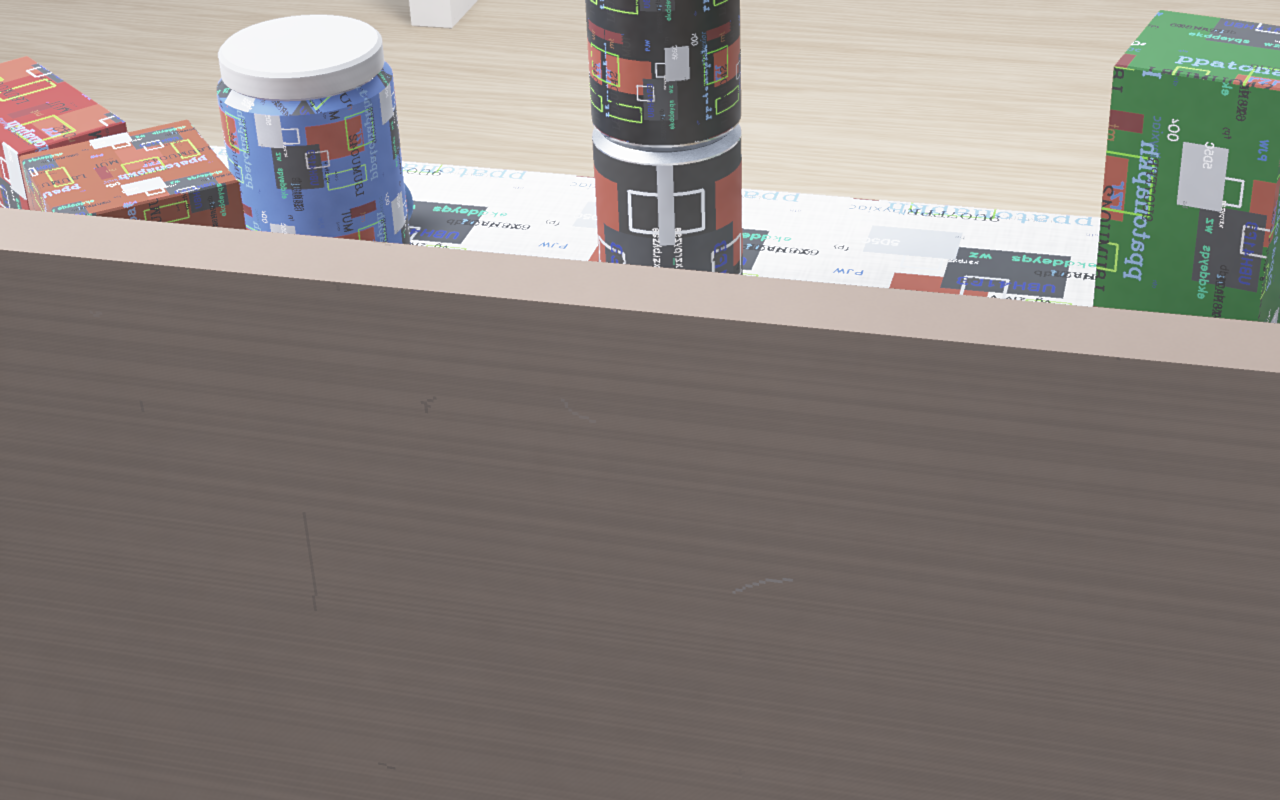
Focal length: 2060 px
From the viewpoint of this photo, pixel x=566, y=92 is 365 centimeters away.
Between pixel x=295, y=221 and the box at pixel x=1193, y=172, the one that lies farther from the camera is pixel x=295, y=221.
Of pixel x=1086, y=189 and the jar at pixel x=314, y=129, the camera is closer to the jar at pixel x=314, y=129.
Pixel x=22, y=267 sits 47 centimeters from the camera.
The estimated depth of pixel x=746, y=142 from the camera is 344 centimeters.
The estimated depth of pixel x=546, y=86 from the camera is 368 centimeters.
The estimated depth of pixel x=753, y=197 from the camera is 119 centimeters.
